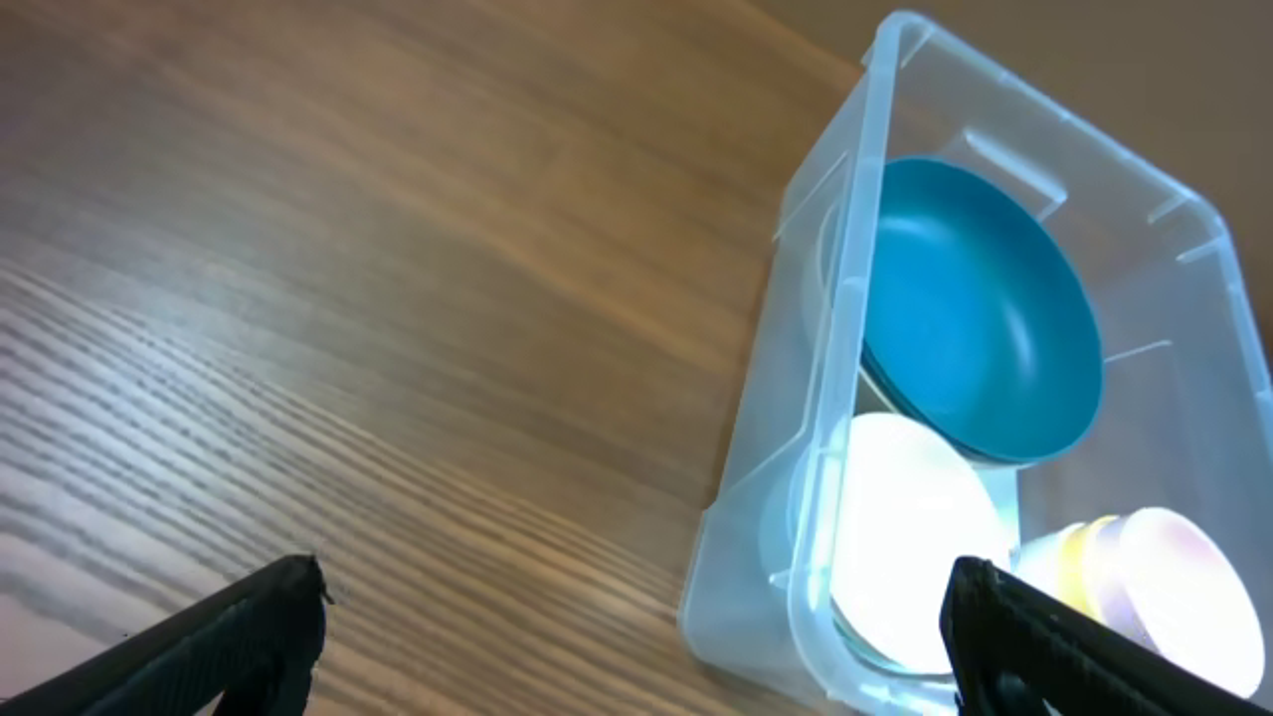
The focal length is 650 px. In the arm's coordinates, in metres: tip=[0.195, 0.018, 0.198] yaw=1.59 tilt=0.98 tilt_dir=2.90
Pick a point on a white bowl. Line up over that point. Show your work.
White bowl: pixel (906, 528)
Where the gripper would land: (452, 652)
Gap right in the picture ≈ 0.194 m
Gap up in the picture ≈ 0.056 m
Picture right, in the arm's axes = (cos(yaw), sin(yaw)) = (cos(1.59), sin(1.59)) = (-0.019, 1.000)
Picture up, in the arm's axes = (-sin(yaw), cos(yaw)) = (-1.000, -0.019)
Move = gap right * picture right + gap up * picture up = 0.194 * (-0.019, 1.000) + 0.056 * (-1.000, -0.019) = (-0.060, 0.193) m
Goal = tip + move = (0.195, 0.018) + (-0.060, 0.193) = (0.135, 0.211) m
Distance to move = sqrt((-0.060)^2 + 0.193^2) = 0.202 m
Already lined up (within 0.02 m)? 0.202 >= 0.02, so no
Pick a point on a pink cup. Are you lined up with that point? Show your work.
Pink cup: pixel (1174, 577)
Where the gripper would land: (452, 652)
Gap right in the picture ≈ 0.289 m
Gap up in the picture ≈ 0.031 m
Picture right, in the arm's axes = (cos(yaw), sin(yaw)) = (cos(1.59), sin(1.59)) = (-0.019, 1.000)
Picture up, in the arm's axes = (-sin(yaw), cos(yaw)) = (-1.000, -0.019)
Move = gap right * picture right + gap up * picture up = 0.289 * (-0.019, 1.000) + 0.031 * (-1.000, -0.019) = (-0.036, 0.288) m
Goal = tip + move = (0.195, 0.018) + (-0.036, 0.288) = (0.159, 0.306) m
Distance to move = sqrt((-0.036)^2 + 0.288^2) = 0.290 m
Lined up (within 0.02 m)? 0.290 >= 0.02, so no
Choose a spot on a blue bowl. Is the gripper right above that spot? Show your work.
Blue bowl: pixel (975, 307)
Where the gripper would land: (452, 652)
Gap right in the picture ≈ 0.318 m
Gap up in the picture ≈ 0.225 m
Picture right, in the arm's axes = (cos(yaw), sin(yaw)) = (cos(1.59), sin(1.59)) = (-0.019, 1.000)
Picture up, in the arm's axes = (-sin(yaw), cos(yaw)) = (-1.000, -0.019)
Move = gap right * picture right + gap up * picture up = 0.318 * (-0.019, 1.000) + 0.225 * (-1.000, -0.019) = (-0.231, 0.314) m
Goal = tip + move = (0.195, 0.018) + (-0.231, 0.314) = (-0.036, 0.332) m
Distance to move = sqrt((-0.231)^2 + 0.314^2) = 0.390 m
Lined up (within 0.02 m)? 0.390 >= 0.02, so no
